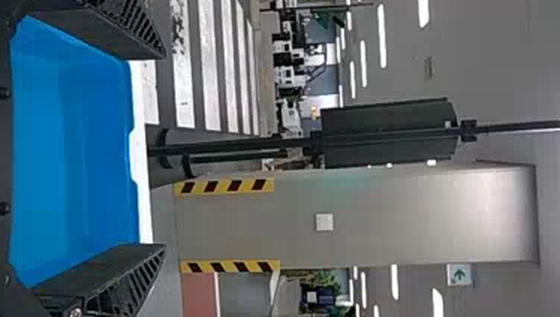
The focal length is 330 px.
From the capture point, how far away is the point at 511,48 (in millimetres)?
2501

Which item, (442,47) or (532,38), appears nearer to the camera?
(532,38)

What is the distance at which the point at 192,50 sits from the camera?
3154mm

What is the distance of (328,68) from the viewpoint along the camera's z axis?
34.856ft

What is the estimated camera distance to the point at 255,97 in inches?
264.36

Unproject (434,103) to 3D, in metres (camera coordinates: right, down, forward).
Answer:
(0.846, -0.299, 1.749)

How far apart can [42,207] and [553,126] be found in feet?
6.71

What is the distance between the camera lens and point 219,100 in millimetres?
4016

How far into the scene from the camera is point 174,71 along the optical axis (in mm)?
2716

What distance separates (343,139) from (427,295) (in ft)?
13.20

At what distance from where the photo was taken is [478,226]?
236.8cm

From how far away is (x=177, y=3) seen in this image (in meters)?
2.83

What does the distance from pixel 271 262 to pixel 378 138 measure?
1368mm

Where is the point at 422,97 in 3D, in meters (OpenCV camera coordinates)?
(2.066, -0.878, 4.631)

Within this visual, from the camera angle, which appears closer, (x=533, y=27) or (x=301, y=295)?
(x=533, y=27)

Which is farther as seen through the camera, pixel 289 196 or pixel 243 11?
pixel 243 11

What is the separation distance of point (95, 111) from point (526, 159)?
2.87m

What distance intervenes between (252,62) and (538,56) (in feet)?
16.50

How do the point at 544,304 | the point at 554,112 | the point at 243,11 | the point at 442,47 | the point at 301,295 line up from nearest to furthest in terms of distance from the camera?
the point at 554,112
the point at 544,304
the point at 442,47
the point at 243,11
the point at 301,295

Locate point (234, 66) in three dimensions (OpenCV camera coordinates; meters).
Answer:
(-0.695, -1.404, 4.920)

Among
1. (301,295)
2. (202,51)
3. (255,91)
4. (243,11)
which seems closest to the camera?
(202,51)

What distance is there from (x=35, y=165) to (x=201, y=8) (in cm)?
350.7

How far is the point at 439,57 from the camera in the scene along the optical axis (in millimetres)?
3947
